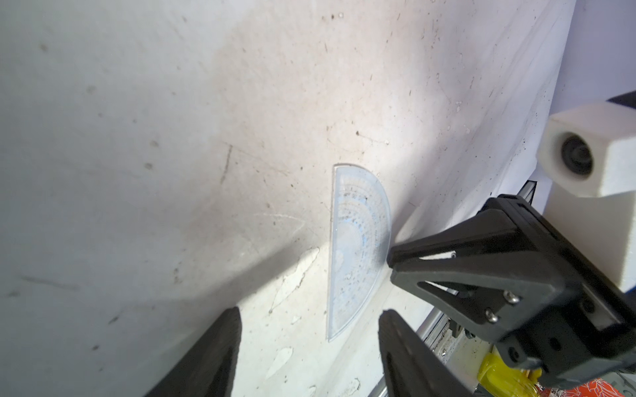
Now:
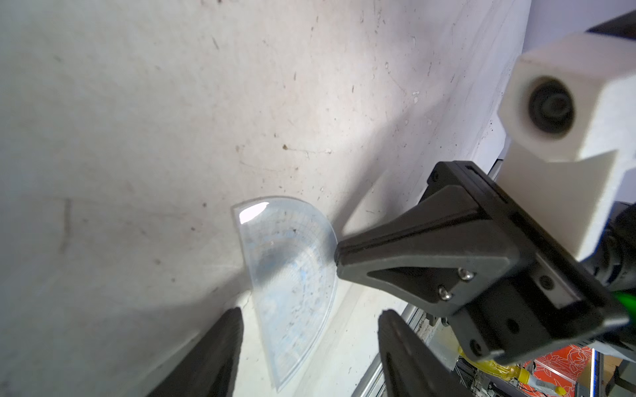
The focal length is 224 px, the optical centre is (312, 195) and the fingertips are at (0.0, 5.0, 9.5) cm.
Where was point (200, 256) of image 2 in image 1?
[293, 209]
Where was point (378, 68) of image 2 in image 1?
[430, 77]
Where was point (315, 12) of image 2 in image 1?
[390, 29]
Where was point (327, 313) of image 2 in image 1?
[372, 288]
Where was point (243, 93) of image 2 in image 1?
[337, 86]
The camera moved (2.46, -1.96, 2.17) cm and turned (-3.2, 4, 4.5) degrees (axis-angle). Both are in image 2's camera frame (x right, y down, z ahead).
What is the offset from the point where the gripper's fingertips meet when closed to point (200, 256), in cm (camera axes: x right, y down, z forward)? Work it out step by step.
In image 1: (293, 209)
Lens distortion: small
Without the rotation = (293, 209) rotated by (3.2, -4, -4.5) degrees = (278, 199)
Shift in x = 278 − 200 = 78 px
Pixels from centre = 278 − 312 = -34 px
Depth = (focal length × move right − pixels from centre × move ahead) ÷ shift = (224 × 2.46 − (-34) × 2.17) ÷ 78 = (551.04 − (-73.78)) ÷ 78 = 624.82 ÷ 78 = 8.0 cm
Right of the camera ≈ -4.0 cm
Down from the camera ≈ 2.0 cm
Offset = (right, down, depth) − fingertips = (-4.0, 2.0, 8.0) − (0.0, 5.0, 9.5) = (-4.0, -3.0, -1.5) cm
Between the fingers? no
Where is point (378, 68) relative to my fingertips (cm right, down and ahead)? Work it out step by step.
In image 1: (430, 77)
Lens distortion: small
Without the rotation = (430, 77) rotated by (3.2, -4, -4.5) degrees = (404, 56)
Shift in x = 404 − 378 = 26 px
Pixels from centre = 404 − 312 = 92 px
Depth = (focal length × move right − pixels from centre × move ahead) ÷ shift = (224 × 2.46 − 92 × 2.17) ÷ 26 = (551.04 − 199.64) ÷ 26 = 351.4 ÷ 26 = 13.5 cm
Right of the camera ≈ 3.9 cm
Down from the camera ≈ -7.2 cm
Offset = (right, down, depth) − fingertips = (3.9, -7.2, 13.5) − (0.0, 5.0, 9.5) = (3.9, -12.2, 4.0) cm
Between the fingers? no
